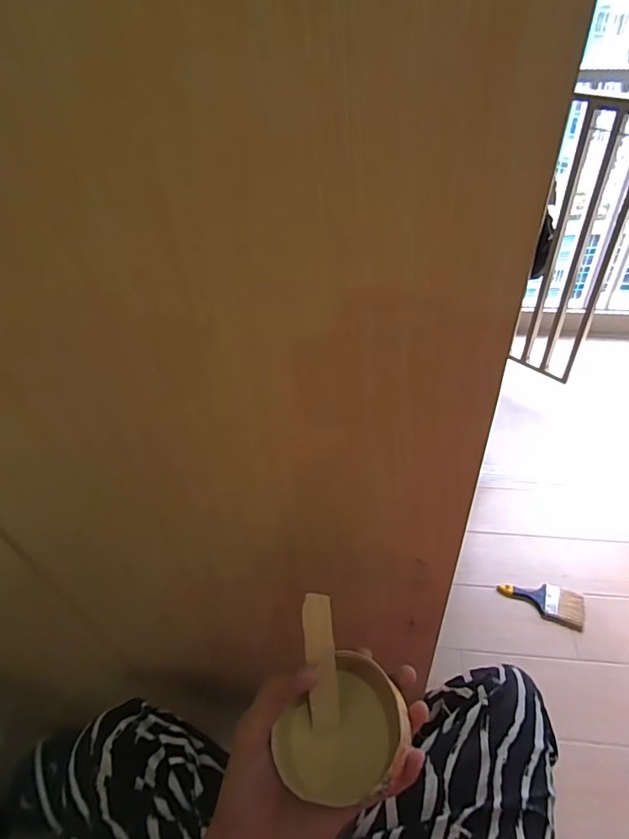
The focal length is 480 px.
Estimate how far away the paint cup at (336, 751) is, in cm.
32.1
